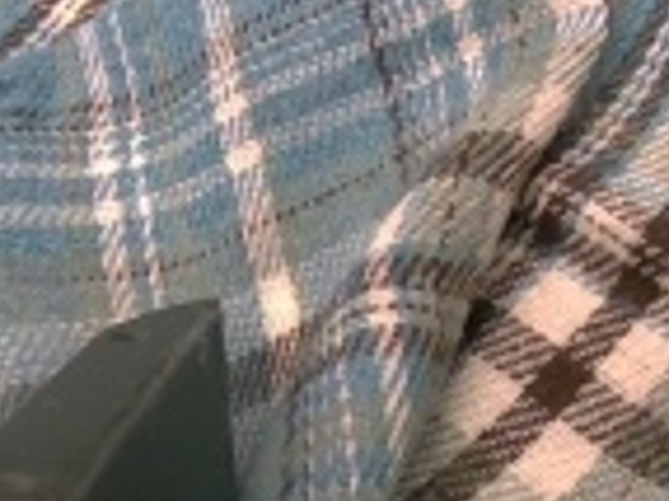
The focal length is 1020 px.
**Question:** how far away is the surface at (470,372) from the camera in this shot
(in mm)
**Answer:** 104 millimetres.

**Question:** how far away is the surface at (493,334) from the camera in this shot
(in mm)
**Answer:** 105 millimetres.

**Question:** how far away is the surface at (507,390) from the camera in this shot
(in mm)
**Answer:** 102 millimetres.

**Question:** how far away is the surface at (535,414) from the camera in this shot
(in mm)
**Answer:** 100 millimetres.

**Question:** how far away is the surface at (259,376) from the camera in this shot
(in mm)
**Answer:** 96 millimetres.

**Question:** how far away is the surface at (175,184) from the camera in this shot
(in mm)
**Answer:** 120 millimetres.

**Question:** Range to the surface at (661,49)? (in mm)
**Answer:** 113 millimetres.

